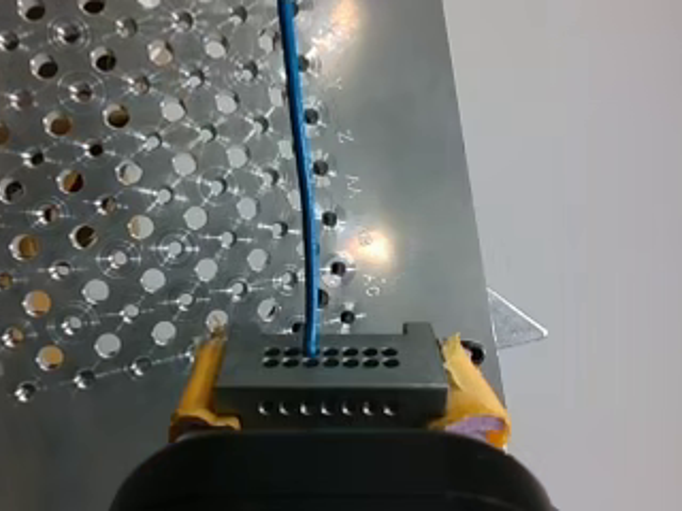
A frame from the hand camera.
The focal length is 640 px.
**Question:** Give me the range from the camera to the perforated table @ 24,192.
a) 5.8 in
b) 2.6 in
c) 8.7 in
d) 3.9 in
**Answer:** c) 8.7 in

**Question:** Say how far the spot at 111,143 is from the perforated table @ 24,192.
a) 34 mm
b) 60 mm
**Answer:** a) 34 mm

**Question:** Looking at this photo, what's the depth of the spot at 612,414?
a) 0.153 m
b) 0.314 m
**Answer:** b) 0.314 m

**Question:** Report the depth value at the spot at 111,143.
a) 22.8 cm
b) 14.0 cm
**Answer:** a) 22.8 cm

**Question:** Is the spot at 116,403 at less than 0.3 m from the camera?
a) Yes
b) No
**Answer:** a) Yes

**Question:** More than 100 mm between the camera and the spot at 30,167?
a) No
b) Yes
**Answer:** b) Yes

